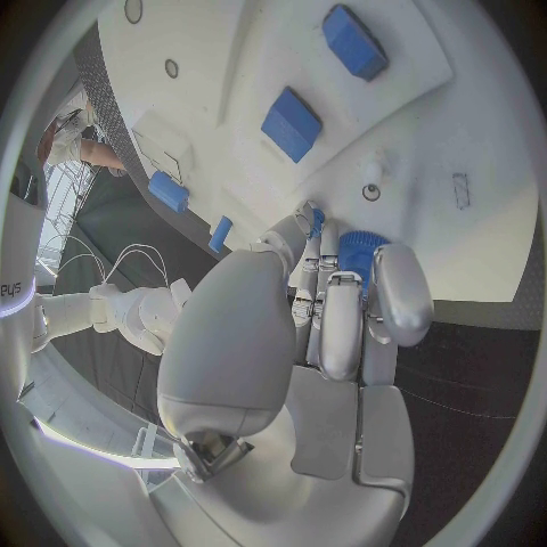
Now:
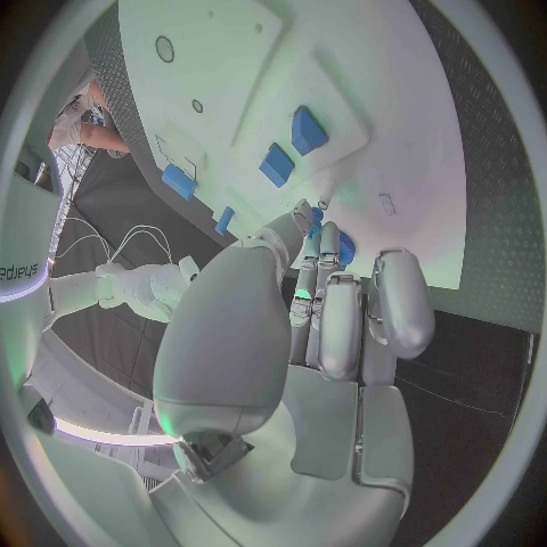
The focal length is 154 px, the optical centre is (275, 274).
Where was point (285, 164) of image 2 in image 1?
[307, 122]
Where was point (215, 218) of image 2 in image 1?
[211, 232]
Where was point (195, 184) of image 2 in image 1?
[186, 192]
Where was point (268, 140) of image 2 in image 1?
[276, 87]
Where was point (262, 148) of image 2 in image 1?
[267, 104]
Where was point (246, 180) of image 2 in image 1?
[245, 173]
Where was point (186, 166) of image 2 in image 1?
[169, 167]
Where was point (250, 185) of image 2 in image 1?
[250, 180]
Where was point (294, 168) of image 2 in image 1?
[322, 130]
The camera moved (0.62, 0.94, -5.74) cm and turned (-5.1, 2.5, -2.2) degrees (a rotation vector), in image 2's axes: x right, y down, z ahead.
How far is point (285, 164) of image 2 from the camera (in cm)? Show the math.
Match in image 1: (307, 122)
Lens distortion: too large to triangulate
Depth ≈ 10.6 cm
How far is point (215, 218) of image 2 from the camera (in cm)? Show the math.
Match in image 1: (211, 232)
Lens distortion: too large to triangulate
Depth ≈ 32.9 cm
